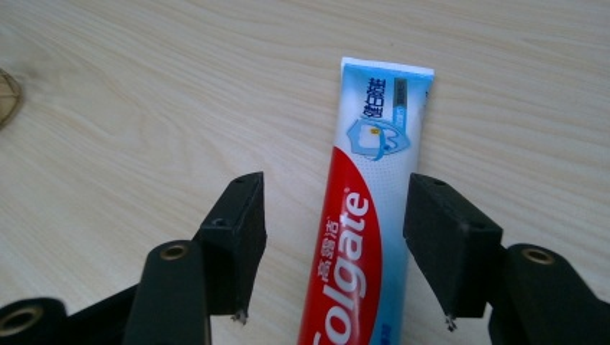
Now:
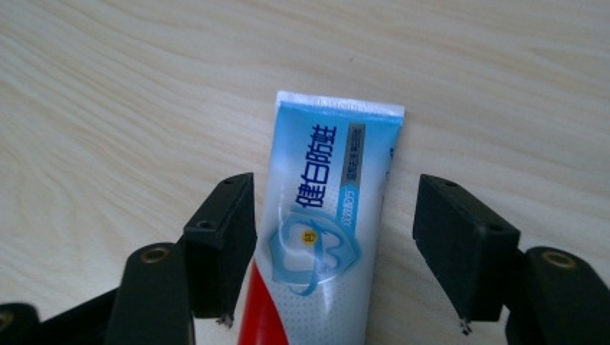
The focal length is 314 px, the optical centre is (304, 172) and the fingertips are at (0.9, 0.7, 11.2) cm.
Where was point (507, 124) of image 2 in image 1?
[508, 84]
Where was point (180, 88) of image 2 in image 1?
[264, 60]
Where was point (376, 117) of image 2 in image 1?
[414, 74]
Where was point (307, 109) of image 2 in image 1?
[365, 68]
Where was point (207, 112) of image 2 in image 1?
[287, 76]
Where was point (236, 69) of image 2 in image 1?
[307, 49]
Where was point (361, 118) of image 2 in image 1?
[404, 75]
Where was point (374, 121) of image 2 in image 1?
[413, 77]
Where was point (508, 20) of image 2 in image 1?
[506, 22]
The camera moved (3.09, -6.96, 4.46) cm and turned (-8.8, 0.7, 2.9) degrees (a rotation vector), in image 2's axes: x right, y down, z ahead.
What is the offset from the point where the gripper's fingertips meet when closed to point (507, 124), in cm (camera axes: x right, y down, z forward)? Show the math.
Match in image 1: (508, 84)
Lens distortion: small
Corrected for the turn = (508, 84) rotated by (8.8, -0.7, -2.9) degrees = (508, 19)
Disparity in y = 19 - 124 = -105 px
Pixels from centre = 19 - 172 = -153 px
Depth = (focal length * move down - pixels from centre * move ahead) / disparity = (314 * (-6.96) - (-153) * 4.46) / (-105) = (-2185.44 - (-682.38)) / (-105) = -1503.06 / (-105) = 14.3 cm
Right of the camera = (x - centre x) * depth / focal length = (507 - 304) * 14.3 / 314 = 9.2 cm
Down from the camera = (y - centre y) * depth / focal length = (124 - 172) * 14.3 / 314 = -2.2 cm
From the fingertips = (right, down, depth) - fingertips = (9.2, -2.2, 14.3) - (0.9, 0.7, 11.2) = (8.3, -2.9, 3.1) cm
Between the fingers? no
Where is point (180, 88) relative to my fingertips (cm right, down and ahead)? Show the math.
Match in image 1: (264, 60)
Lens distortion: small
Corrected for the turn = (264, 60) rotated by (8.8, -0.7, -2.9) degrees = (250, 4)
Disparity in y = 4 - 88 = -84 px
Pixels from centre = 4 - 172 = -168 px
Depth = (focal length * move down - pixels from centre * move ahead) / disparity = (314 * (-6.96) - (-168) * 4.46) / (-84) = (-2185.44 - (-749.28)) / (-84) = -1436.16 / (-84) = 17.1 cm
Right of the camera = (x - centre x) * depth / focal length = (180 - 304) * 17.1 / 314 = -6.8 cm
Down from the camera = (y - centre y) * depth / focal length = (88 - 172) * 17.1 / 314 = -4.6 cm
From the fingertips = (right, down, depth) - fingertips = (-6.8, -4.6, 17.1) - (0.9, 0.7, 11.2) = (-7.7, -5.3, 5.9) cm
Between the fingers? no
